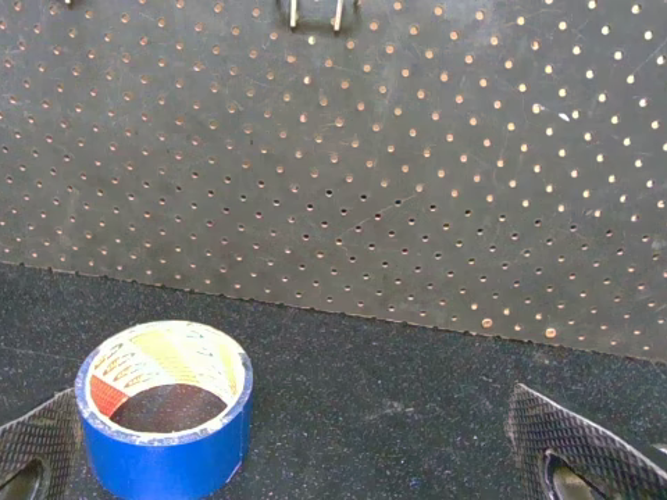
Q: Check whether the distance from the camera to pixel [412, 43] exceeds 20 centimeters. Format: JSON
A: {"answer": true}
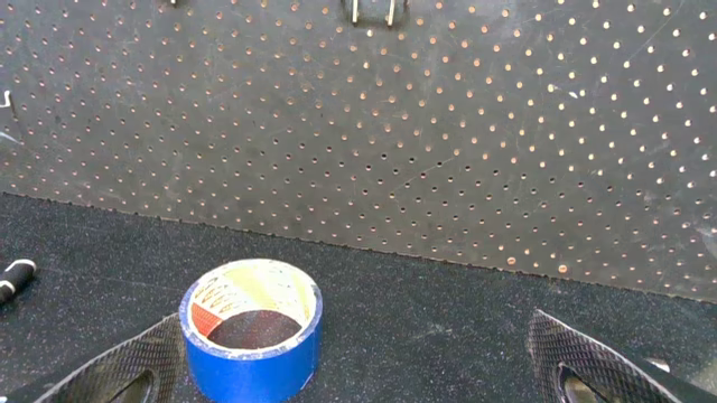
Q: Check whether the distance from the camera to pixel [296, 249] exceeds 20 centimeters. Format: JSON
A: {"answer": true}
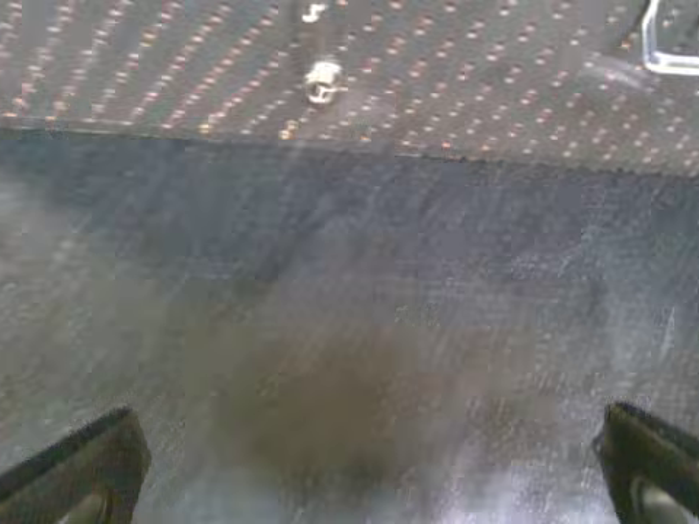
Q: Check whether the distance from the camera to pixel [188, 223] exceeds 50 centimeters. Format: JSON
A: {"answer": false}
